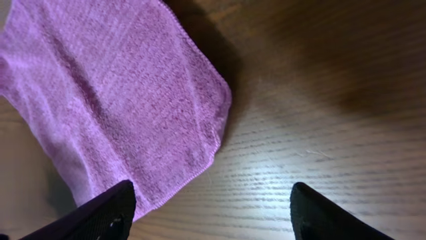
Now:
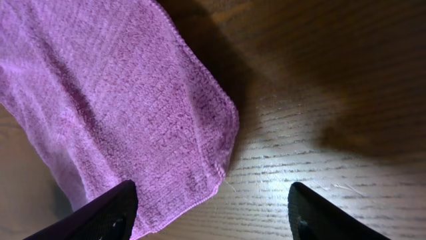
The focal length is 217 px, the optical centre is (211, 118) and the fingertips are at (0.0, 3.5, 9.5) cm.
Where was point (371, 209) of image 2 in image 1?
[336, 168]
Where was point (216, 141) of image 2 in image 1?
[213, 116]
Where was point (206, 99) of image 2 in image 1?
[204, 81]
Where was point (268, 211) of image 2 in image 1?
[256, 179]
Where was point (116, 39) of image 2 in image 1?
[124, 35]
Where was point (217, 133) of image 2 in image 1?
[214, 109]
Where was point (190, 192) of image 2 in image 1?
[189, 167]
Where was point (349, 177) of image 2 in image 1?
[319, 144]
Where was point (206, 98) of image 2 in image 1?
[204, 80]
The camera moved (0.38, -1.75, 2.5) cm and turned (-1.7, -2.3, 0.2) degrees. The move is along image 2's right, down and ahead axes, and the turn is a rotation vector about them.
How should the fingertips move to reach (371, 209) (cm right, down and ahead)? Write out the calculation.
In image 1: (336, 168)
Lens distortion: small
Without the rotation = (336, 168) rotated by (1.7, 2.3, -0.2) degrees = (347, 162)
Parallax in y = 162 - 209 = -47 px
Pixels from centre = 162 - 118 = 44 px
Depth = (focal length * move down - pixels from centre * move ahead) / parallax = (217 * (-1.75) - 44 * 2.5) / (-47) = (-379.75 - 110) / (-47) = -489.75 / (-47) = 10.4 cm
Right of the camera = (x - centre x) * depth / focal length = (371 - 211) * 10.4 / 217 = 7.7 cm
Down from the camera = (y - centre y) * depth / focal length = (209 - 118) * 10.4 / 217 = 4.4 cm
From the fingertips = (right, down, depth) - fingertips = (7.7, 4.4, 10.4) - (0.0, 3.5, 9.5) = (7.7, 0.9, 0.9) cm
Is that point where the fingertips would close? no
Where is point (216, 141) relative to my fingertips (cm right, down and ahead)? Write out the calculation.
In image 1: (213, 116)
Lens distortion: small
Without the rotation = (213, 116) rotated by (1.7, 2.3, -0.2) degrees = (222, 110)
Parallax in y = 110 - 141 = -31 px
Pixels from centre = 110 - 118 = -8 px
Depth = (focal length * move down - pixels from centre * move ahead) / parallax = (217 * (-1.75) - (-8) * 2.5) / (-31) = (-379.75 - (-20)) / (-31) = -359.75 / (-31) = 11.6 cm
Right of the camera = (x - centre x) * depth / focal length = (216 - 211) * 11.6 / 217 = 0.3 cm
Down from the camera = (y - centre y) * depth / focal length = (141 - 118) * 11.6 / 217 = 1.2 cm
From the fingertips = (right, down, depth) - fingertips = (0.3, 1.2, 11.6) - (0.0, 3.5, 9.5) = (0.3, -2.3, 2.1) cm
Is that point where the fingertips would close? no
